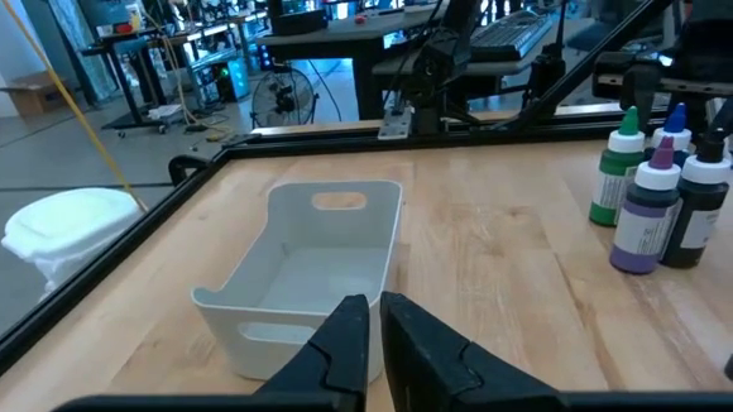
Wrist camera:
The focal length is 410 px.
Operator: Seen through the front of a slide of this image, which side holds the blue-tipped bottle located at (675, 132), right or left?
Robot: right
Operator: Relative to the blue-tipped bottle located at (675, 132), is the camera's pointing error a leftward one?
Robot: yes
